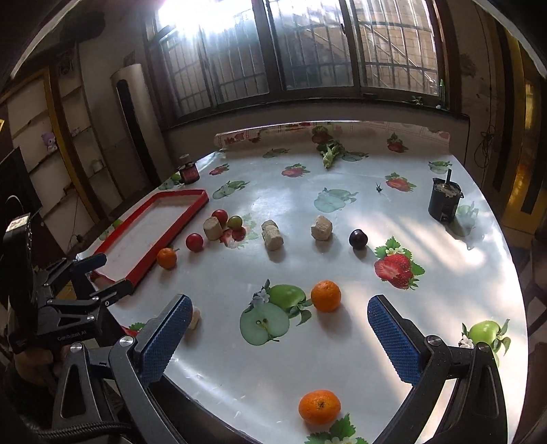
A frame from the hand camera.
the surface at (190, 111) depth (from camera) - 201 cm
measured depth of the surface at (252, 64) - 145 cm
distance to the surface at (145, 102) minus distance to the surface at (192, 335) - 137 cm
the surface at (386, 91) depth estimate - 106 cm
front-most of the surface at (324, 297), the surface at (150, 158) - The surface at (324, 297)
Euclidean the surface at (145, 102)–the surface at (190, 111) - 56 cm
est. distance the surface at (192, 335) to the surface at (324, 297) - 17 cm
